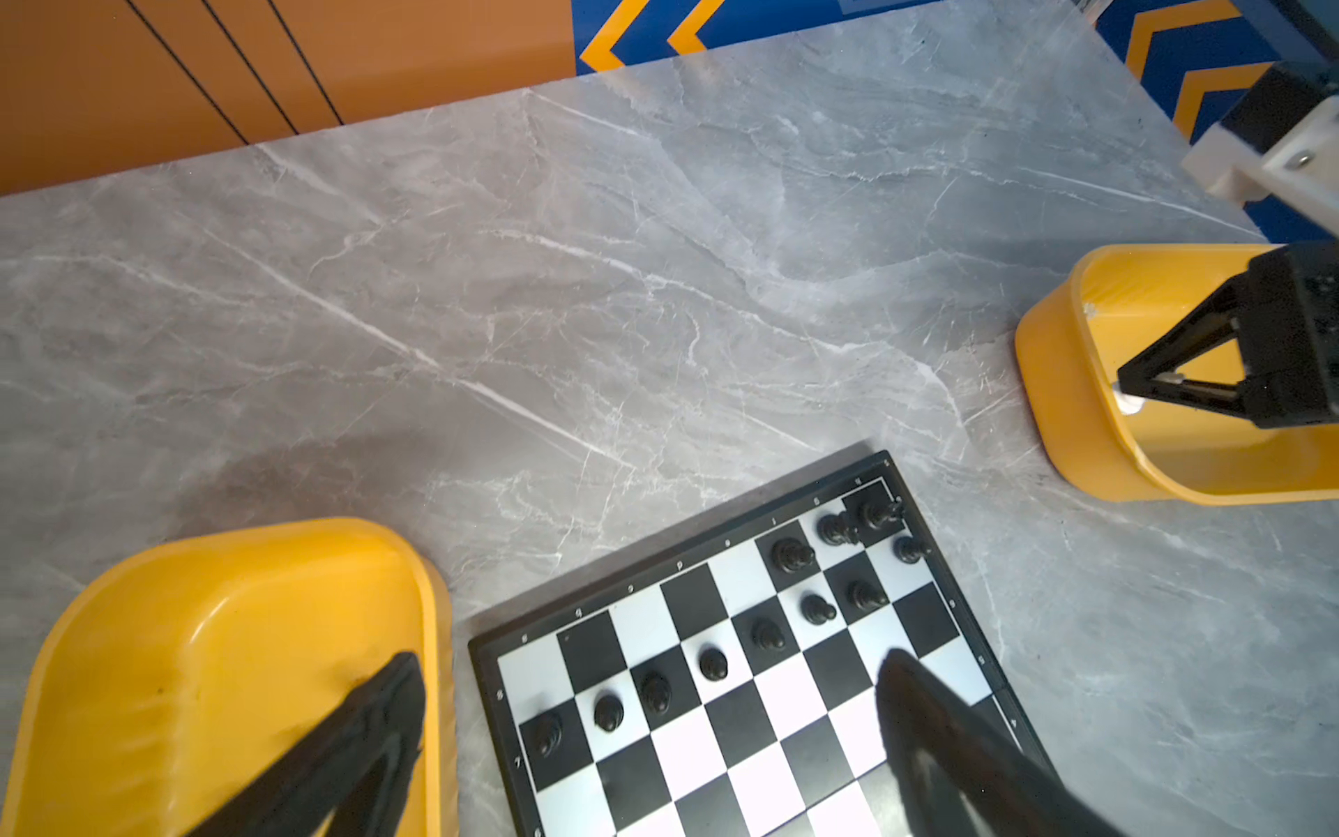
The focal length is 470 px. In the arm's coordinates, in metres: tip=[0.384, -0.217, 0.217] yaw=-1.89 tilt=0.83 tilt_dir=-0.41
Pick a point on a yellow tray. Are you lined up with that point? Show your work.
Yellow tray: pixel (225, 635)
Going straight down, the gripper lands at: (619, 628)
Error right in the picture ≈ -0.217 m
Error up in the picture ≈ 0.000 m
Picture right, in the arm's axes = (cos(yaw), sin(yaw)) = (cos(-1.89), sin(-1.89)) = (-0.314, -0.949)
Picture up, in the arm's axes = (-sin(yaw), cos(yaw)) = (0.949, -0.314)
Move = error right × picture right + error up × picture up = -0.217 × (-0.314, -0.949) + 0.000 × (0.949, -0.314) = (0.068, 0.206) m
Target = tip + move = (0.384, -0.217) + (0.068, 0.206) = (0.452, -0.011) m
Length of the move = √(0.068² + 0.206²) = 0.217 m
Lined up (within 0.02 m)? 0.217 ≥ 0.02, so no
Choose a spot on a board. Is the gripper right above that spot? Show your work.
Board: pixel (755, 757)
Going straight down, the gripper lands at: (619, 628)
Error right in the picture ≈ 0.074 m
Error up in the picture ≈ -0.061 m
Picture right, in the arm's axes = (cos(yaw), sin(yaw)) = (cos(-1.89), sin(-1.89)) = (-0.314, -0.949)
Picture up, in the arm's axes = (-sin(yaw), cos(yaw)) = (0.949, -0.314)
Move = error right × picture right + error up × picture up = 0.074 × (-0.314, -0.949) + (-0.061) × (0.949, -0.314) = (-0.081, -0.051) m
Target = tip + move = (0.384, -0.217) + (-0.081, -0.051) = (0.303, -0.268) m
Length of the move = √((-0.081)² + (-0.051)²) = 0.096 m
Lined up (within 0.02 m)? 0.096 ≥ 0.02, so no
